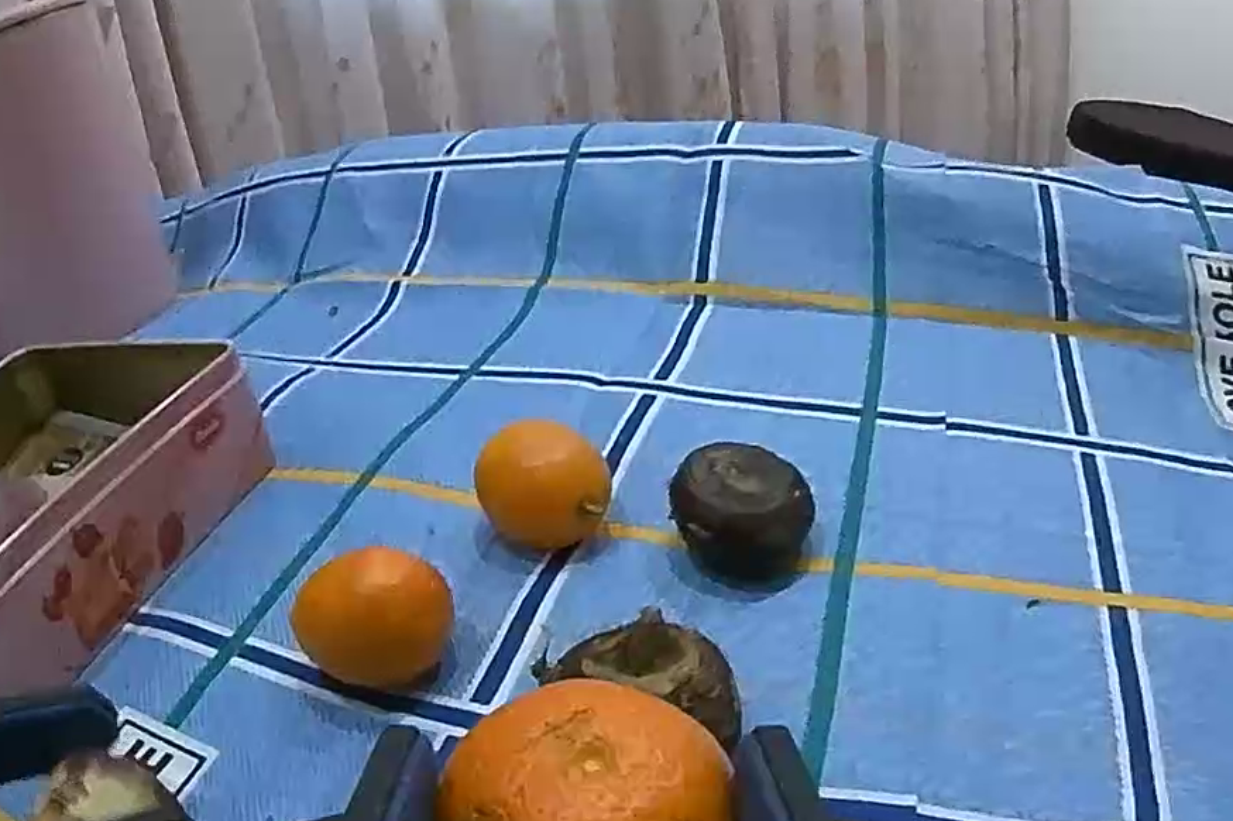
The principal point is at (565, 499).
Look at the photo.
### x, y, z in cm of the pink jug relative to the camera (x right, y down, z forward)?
(-30.5, -21.6, 37.7)

